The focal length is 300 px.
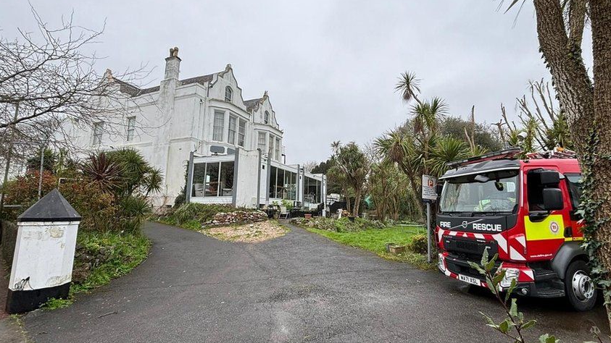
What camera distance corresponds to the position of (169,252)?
9.29 m

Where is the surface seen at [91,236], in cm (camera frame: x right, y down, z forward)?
(-514, 158, 743)

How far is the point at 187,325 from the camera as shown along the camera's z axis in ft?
13.8

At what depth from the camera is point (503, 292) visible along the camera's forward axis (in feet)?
17.4

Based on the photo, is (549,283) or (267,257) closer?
(549,283)

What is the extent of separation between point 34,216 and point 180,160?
1526cm

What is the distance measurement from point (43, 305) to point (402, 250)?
838 cm

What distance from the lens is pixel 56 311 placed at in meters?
4.79

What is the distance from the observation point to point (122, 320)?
4.47 meters

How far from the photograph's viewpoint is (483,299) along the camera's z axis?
520 cm

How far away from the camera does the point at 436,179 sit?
7831 mm

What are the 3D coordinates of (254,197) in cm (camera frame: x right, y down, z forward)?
(-307, 155, 1823)

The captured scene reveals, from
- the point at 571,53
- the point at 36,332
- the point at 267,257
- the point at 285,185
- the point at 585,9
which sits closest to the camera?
the point at 571,53

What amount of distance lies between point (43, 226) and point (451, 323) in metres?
6.27

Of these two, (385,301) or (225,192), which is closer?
(385,301)

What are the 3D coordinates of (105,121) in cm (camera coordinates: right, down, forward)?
(-288, -72, 442)

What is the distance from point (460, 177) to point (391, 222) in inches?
669

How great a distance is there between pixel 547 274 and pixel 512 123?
11.4m

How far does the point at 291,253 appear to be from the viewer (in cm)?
938

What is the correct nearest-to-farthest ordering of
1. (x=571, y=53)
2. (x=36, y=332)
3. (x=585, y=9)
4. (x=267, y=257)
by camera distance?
(x=571, y=53) < (x=585, y=9) < (x=36, y=332) < (x=267, y=257)

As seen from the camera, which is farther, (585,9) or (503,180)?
(503,180)

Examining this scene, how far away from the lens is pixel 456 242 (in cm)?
544

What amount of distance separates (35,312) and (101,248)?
7.83ft
